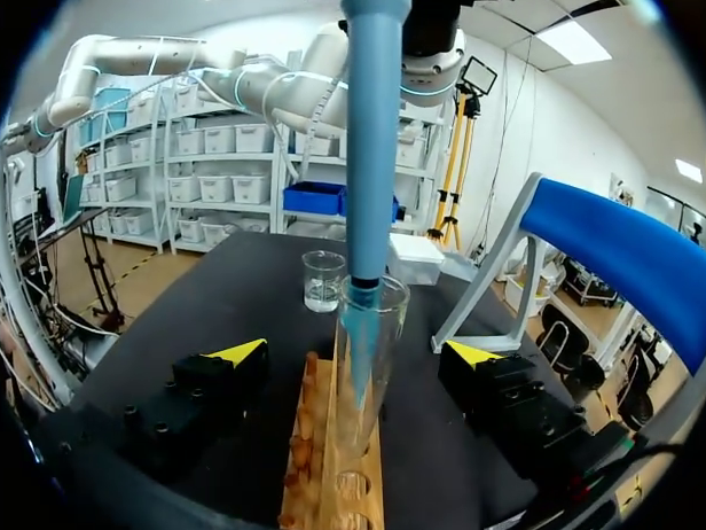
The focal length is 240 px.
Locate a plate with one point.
The camera can't see the plate from here.
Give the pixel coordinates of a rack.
(330,466)
